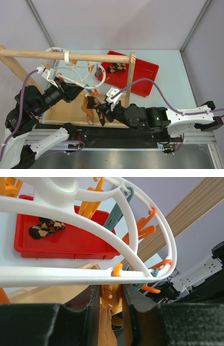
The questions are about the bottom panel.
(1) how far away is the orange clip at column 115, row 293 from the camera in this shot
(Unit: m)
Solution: 0.121 metres
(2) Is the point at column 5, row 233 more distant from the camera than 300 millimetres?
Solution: Yes
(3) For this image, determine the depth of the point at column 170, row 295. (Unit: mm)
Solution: 628 millimetres
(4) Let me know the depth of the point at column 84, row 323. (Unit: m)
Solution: 0.065 metres
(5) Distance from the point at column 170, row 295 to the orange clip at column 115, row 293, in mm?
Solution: 575 millimetres
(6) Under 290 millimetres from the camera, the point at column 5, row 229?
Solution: No
